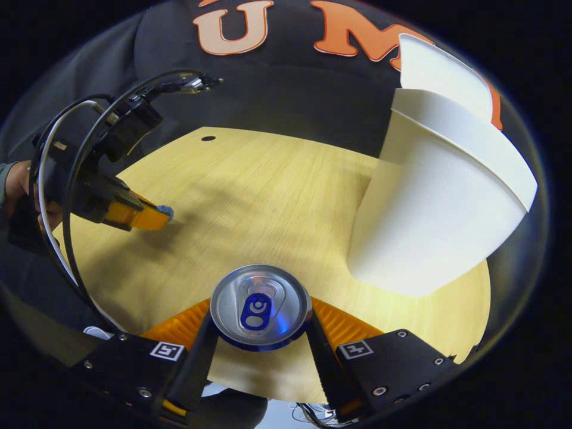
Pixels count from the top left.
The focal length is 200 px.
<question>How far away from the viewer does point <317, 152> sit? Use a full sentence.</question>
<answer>Seen from the camera, point <317, 152> lies at a depth of 54.5 cm.</answer>
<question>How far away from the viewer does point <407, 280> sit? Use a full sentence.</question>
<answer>Seen from the camera, point <407, 280> lies at a depth of 22.1 cm.</answer>
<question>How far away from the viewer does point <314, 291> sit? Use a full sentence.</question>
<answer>Seen from the camera, point <314, 291> lies at a depth of 24.3 cm.</answer>
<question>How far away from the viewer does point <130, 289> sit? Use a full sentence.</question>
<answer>Seen from the camera, point <130, 289> lies at a depth of 19.1 cm.</answer>
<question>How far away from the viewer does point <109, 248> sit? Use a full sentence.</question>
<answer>Seen from the camera, point <109, 248> lies at a depth of 22.7 cm.</answer>
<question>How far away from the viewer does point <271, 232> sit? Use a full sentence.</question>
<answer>Seen from the camera, point <271, 232> lies at a depth of 30.9 cm.</answer>
